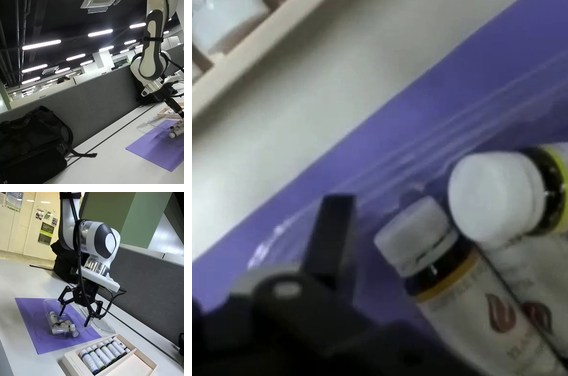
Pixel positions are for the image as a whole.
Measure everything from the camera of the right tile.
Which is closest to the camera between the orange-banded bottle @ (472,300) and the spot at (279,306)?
spot at (279,306)

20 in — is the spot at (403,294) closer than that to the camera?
yes

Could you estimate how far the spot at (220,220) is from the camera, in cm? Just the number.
22.0

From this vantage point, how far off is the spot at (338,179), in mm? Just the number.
220

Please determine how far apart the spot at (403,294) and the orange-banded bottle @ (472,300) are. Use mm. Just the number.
24

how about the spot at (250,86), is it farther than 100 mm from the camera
yes

